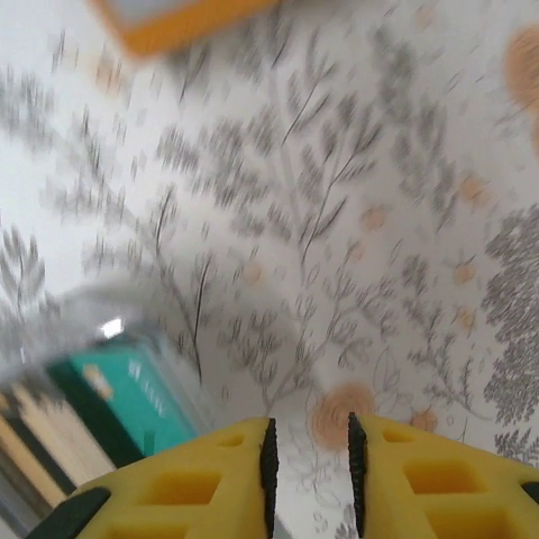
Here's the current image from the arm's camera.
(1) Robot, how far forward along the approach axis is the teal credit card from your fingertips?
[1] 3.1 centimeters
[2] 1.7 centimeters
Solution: 1
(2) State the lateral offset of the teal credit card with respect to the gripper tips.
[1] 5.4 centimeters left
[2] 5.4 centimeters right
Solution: 1
